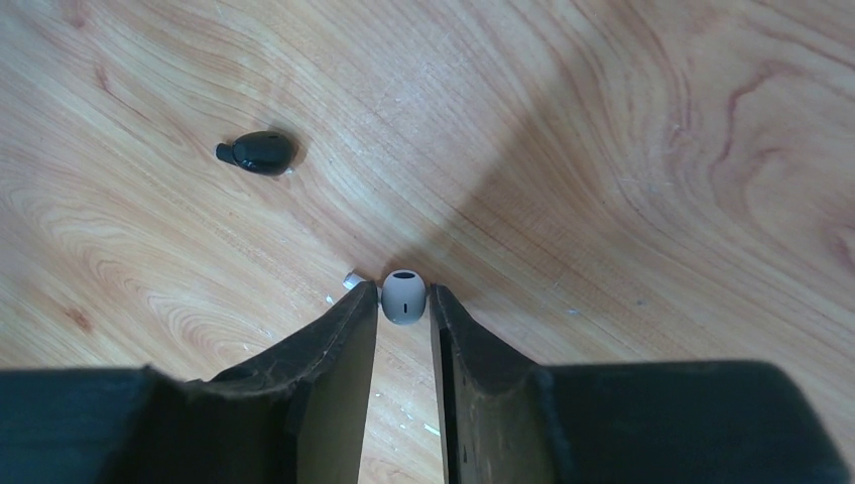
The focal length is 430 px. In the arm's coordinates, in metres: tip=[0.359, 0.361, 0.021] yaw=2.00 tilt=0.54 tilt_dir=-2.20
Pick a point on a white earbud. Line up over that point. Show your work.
White earbud: at (403, 295)
Where the gripper would land: (405, 291)
Gap right in the image ≈ 0.000 m
Gap up in the image ≈ 0.000 m
Image right, in the arm's axes = (cos(yaw), sin(yaw)) = (cos(2.00), sin(2.00)) = (-0.416, 0.909)
Image up, in the arm's axes = (-sin(yaw), cos(yaw)) = (-0.909, -0.416)
Move = gap right * image right + gap up * image up = 0.000 * (-0.416, 0.909) + 0.000 * (-0.909, -0.416) = (0.000, 0.000) m
New position = tip + move = (0.359, 0.361) + (0.000, 0.000) = (0.359, 0.361) m
Length of the move = sqrt(0.000^2 + 0.000^2) = 0.000 m
Already lined up (within 0.02 m)? 0.000 < 0.02, so yes
